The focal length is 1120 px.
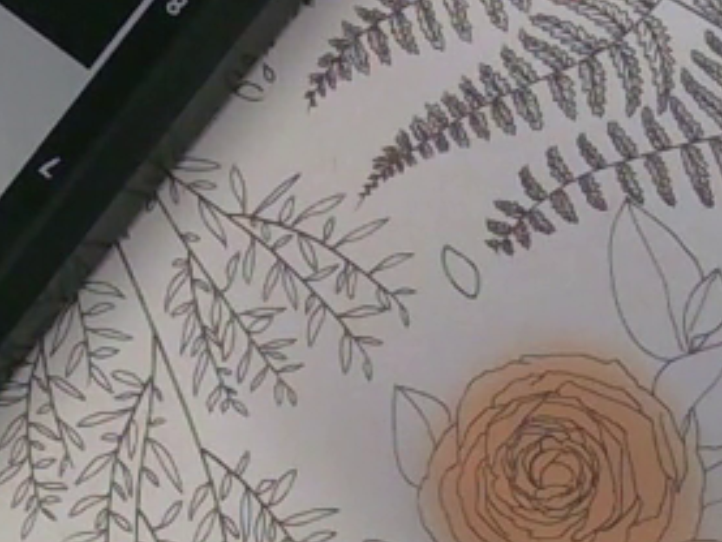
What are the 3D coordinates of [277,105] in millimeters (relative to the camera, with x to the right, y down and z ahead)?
(-14, -27, 188)

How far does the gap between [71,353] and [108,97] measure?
4.2cm

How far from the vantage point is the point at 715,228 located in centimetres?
18.1

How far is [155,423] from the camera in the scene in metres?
0.179

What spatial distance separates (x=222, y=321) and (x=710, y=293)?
76 millimetres

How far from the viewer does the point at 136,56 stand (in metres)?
0.173

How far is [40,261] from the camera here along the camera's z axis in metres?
0.169

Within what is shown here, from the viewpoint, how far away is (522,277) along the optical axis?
0.181 meters

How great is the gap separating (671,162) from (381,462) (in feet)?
0.215

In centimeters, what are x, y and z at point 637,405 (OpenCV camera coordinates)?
(4.2, 2.1, 17.7)

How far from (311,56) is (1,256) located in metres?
0.061

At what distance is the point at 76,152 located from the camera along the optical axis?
6.73 inches

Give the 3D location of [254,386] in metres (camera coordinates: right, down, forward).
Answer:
(-0.018, 0.019, 0.179)

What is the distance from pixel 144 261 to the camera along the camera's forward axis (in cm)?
18.4

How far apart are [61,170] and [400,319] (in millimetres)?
58

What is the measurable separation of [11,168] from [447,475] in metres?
0.083

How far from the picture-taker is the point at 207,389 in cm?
18.0

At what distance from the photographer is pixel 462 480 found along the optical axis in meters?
0.176
